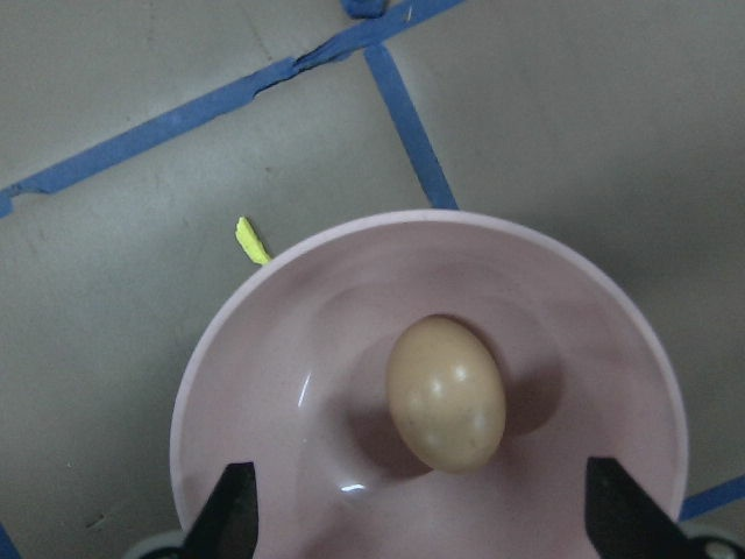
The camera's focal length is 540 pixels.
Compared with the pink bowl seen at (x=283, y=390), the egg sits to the right in the photo.
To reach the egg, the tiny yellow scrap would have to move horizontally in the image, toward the right.
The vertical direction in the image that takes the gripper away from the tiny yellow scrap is down.
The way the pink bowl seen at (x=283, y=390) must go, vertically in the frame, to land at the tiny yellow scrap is up.
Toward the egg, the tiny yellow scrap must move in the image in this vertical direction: down.
